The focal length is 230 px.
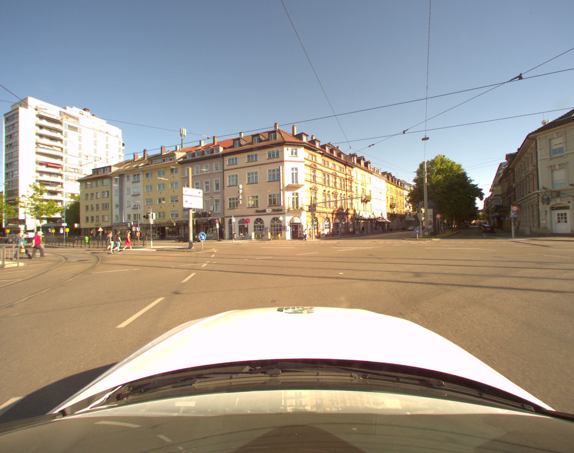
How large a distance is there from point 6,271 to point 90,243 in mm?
15461

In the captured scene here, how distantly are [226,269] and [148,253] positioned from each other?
10251 mm

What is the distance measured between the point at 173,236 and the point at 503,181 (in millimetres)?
75821

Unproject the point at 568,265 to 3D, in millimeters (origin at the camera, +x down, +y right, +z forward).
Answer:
(1242, 9155, 7123)

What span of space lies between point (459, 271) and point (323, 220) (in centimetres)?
3159

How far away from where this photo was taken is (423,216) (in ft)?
88.3

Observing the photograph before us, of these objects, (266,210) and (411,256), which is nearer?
(411,256)

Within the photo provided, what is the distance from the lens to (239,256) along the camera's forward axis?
12.3 metres

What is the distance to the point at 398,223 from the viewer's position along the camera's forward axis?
73.1 m

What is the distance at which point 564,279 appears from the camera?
5459 millimetres

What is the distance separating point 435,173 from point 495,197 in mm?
50712

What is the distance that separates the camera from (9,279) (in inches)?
311

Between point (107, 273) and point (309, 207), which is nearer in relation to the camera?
point (107, 273)

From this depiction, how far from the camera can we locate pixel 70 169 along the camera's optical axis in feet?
246

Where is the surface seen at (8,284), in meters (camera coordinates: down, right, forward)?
(1.77, -8.64, 7.27)

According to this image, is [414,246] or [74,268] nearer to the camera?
[74,268]

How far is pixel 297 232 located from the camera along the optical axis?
3636 cm

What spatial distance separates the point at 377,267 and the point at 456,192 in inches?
1383

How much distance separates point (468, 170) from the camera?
33.9 metres

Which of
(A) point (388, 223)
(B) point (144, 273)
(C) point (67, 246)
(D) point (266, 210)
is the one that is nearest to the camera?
(B) point (144, 273)

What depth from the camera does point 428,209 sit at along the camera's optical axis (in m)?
32.7

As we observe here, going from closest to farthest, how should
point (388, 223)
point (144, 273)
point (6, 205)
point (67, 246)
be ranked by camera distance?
1. point (144, 273)
2. point (67, 246)
3. point (6, 205)
4. point (388, 223)

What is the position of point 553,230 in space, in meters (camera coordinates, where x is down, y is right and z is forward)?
(0.46, 28.22, 23.08)
